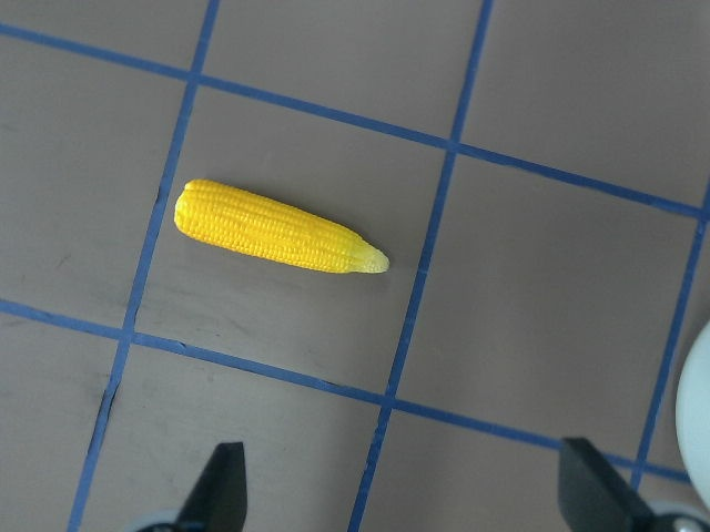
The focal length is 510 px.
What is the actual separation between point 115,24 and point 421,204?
316mm

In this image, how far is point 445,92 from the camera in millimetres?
467

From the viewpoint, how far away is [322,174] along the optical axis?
0.464 meters

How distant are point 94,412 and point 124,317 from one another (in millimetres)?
89

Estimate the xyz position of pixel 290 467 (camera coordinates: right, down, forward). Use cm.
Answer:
(-6.3, 18.2, 46.1)

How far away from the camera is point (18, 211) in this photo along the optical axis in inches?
17.82

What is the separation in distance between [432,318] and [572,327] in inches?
5.12

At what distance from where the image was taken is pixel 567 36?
0.471 meters

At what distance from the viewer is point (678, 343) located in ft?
1.555

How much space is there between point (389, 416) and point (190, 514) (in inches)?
14.52

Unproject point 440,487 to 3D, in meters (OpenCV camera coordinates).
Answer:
(0.074, 0.202, 0.466)

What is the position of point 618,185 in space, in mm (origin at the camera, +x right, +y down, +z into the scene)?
(238, -73, 472)

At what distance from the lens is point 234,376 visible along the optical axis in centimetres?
46.0

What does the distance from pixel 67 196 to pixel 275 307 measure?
0.209m

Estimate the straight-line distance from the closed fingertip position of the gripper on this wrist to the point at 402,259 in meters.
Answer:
0.313

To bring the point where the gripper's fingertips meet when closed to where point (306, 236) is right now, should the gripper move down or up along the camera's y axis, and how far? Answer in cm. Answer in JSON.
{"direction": "up", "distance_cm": 8.2}

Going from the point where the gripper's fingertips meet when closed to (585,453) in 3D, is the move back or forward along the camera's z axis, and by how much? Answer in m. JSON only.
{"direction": "back", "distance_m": 0.027}

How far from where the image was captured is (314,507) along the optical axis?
0.462 meters

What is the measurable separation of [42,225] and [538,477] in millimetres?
501

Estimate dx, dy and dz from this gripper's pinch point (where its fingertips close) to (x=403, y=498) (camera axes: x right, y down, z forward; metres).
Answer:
(0.028, 0.153, 0.304)

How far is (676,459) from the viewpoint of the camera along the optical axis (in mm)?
474

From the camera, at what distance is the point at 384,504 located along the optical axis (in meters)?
0.464
